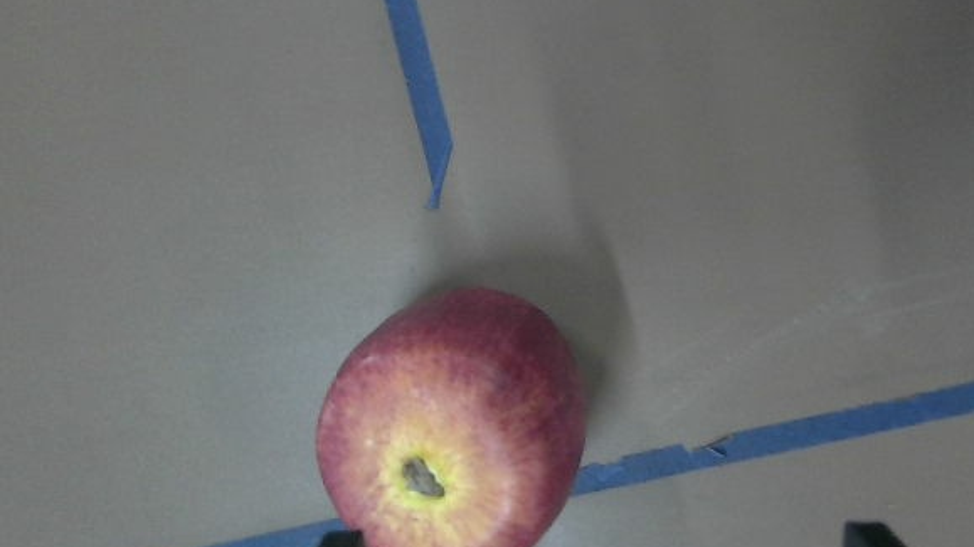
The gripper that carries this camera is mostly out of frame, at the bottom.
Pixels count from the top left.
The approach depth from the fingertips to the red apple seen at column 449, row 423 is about 4 cm.
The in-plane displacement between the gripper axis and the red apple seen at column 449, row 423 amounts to 3 cm left and 1 cm up.
